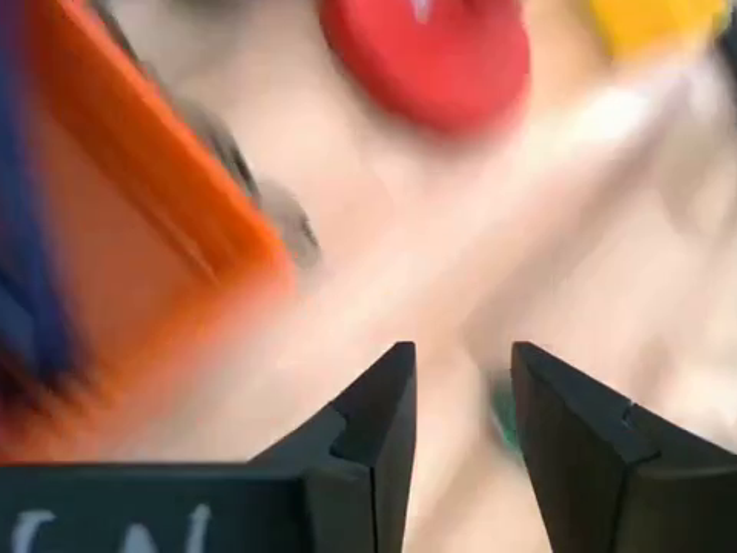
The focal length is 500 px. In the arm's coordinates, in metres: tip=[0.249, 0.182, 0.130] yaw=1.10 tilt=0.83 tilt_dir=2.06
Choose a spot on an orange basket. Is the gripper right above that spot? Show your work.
Orange basket: pixel (163, 243)
Where the gripper would land: (279, 402)
Gap right in the picture ≈ -0.058 m
Gap up in the picture ≈ 0.060 m
Picture right, in the arm's axes = (cos(yaw), sin(yaw)) = (cos(1.10), sin(1.10)) = (0.454, 0.891)
Picture up, in the arm's axes = (-sin(yaw), cos(yaw)) = (-0.891, 0.454)
Move = gap right * picture right + gap up * picture up = -0.058 * (0.454, 0.891) + 0.060 * (-0.891, 0.454) = (-0.080, -0.024) m
Goal = tip + move = (0.249, 0.182) + (-0.080, -0.024) = (0.169, 0.158) m
Distance to move = sqrt((-0.080)^2 + (-0.024)^2) = 0.084 m
Lined up (within 0.02 m)? 0.084 >= 0.02, so no
